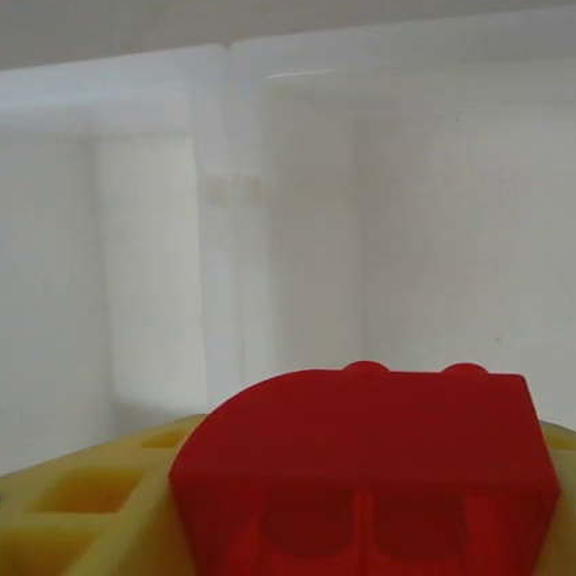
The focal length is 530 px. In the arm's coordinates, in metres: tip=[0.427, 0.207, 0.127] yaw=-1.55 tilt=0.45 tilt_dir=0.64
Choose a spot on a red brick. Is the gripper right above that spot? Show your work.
Red brick: at (365, 468)
Spot straight below the gripper: (363, 441)
Offset right in the image ~ 0.008 m
Offset up in the image ~ 0.010 m (measured in the arm's xy plane; from this camera angle, the point appears below the landing spot)
Image right, in the arm's axes = (cos(yaw), sin(yaw)) = (cos(-1.55), sin(-1.55)) = (0.021, -1.000)
Image up, in the arm's axes = (-sin(yaw), cos(yaw)) = (1.000, 0.021)
Move = offset right * image right + offset up * image up = 0.008 * (0.021, -1.000) + 0.010 * (1.000, 0.021) = (0.010, -0.008) m
New position = tip + move = (0.427, 0.207) + (0.010, -0.008) = (0.437, 0.199) m
Length of the move = sqrt(0.010**2 + (-0.008)**2) = 0.013 m
Lined up (within 0.02 m)? 0.013 < 0.02, so yes
